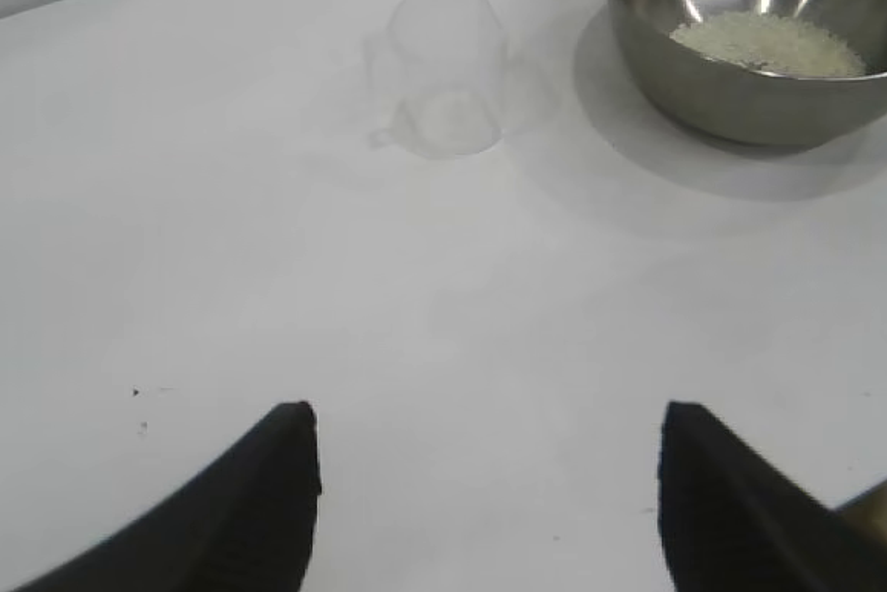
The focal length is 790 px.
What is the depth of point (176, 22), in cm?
54.9
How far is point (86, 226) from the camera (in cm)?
44.6
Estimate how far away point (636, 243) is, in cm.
42.6
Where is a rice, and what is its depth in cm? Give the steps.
Position in the image: (768, 43)
Opposite edges: (678, 24), (864, 66)
Apparent size = √((864 - 678)² + (66 - 24)²) = 191 px
Physical size ≈ 11.7 cm
Distance = focal length × physical size / apparent size = 790 × 11.7 / 191 = 48.4 cm
